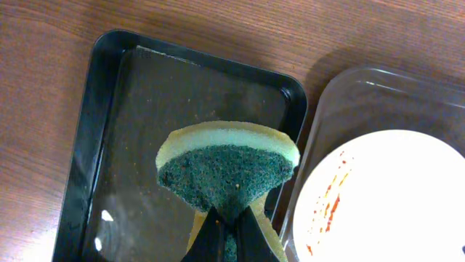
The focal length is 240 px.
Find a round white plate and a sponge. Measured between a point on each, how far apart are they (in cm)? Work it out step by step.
Round white plate: at (393, 173), depth ≈ 24.7 cm
Sponge: at (225, 160), depth ≈ 8.4 cm
Gap in the image plane ≈ 17.5 cm
Depth gap = 24.7 - 8.4 = 16.3 cm
Straight-line distance = sqrt(gap in the image plane^2 + depth gap^2) = sqrt(17.5^2 + 16.3^2) = 23.9 cm
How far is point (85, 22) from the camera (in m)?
0.23
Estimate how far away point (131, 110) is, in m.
0.24
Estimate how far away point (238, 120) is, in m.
0.24
